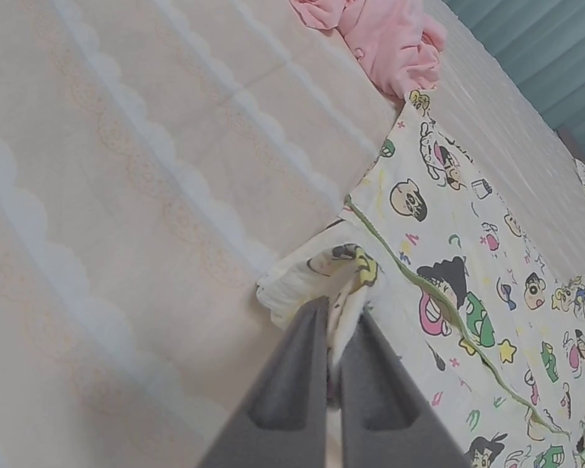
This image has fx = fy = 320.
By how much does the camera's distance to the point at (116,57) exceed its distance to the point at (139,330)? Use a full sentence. Taking the point at (139,330) as the reference, the point at (116,57) is farther away by 3.0 centimetres.
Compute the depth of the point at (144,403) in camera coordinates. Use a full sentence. Along the camera's viewing axis, the point at (144,403) is 12.6 centimetres out.
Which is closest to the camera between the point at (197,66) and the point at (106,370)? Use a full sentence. Of the point at (106,370) and the point at (197,66), the one nearer the lens is the point at (106,370).
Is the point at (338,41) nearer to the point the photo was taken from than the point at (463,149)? Yes.
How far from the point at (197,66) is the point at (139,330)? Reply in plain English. Straight-line distance, the point at (139,330) to the point at (197,66): 16.9 centimetres.
